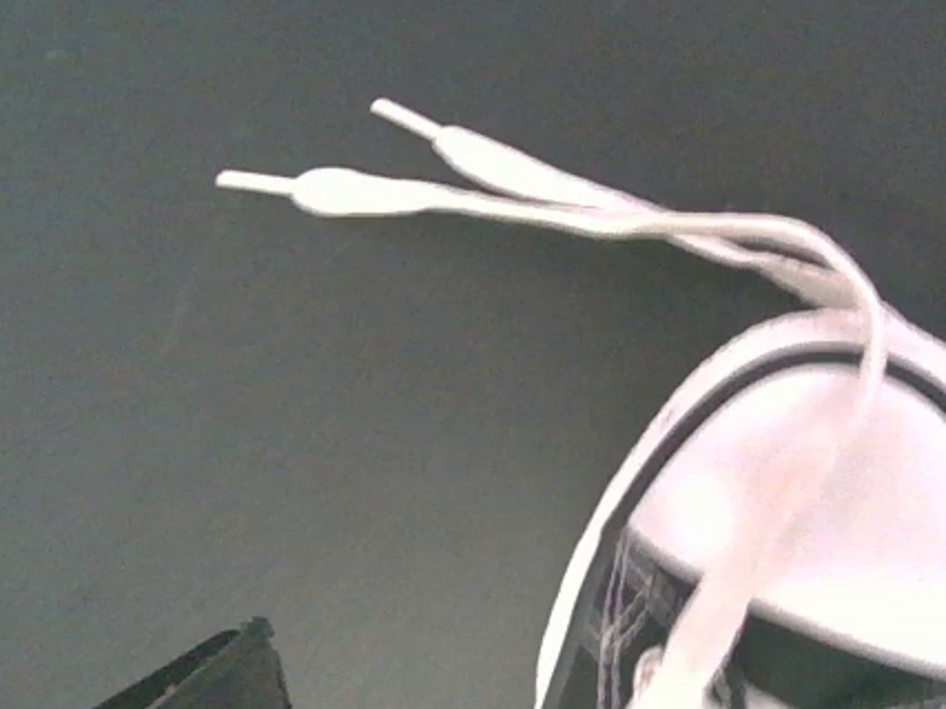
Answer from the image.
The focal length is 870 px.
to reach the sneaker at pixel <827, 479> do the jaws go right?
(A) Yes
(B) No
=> (A) Yes
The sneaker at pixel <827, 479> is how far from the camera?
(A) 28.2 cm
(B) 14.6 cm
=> (B) 14.6 cm
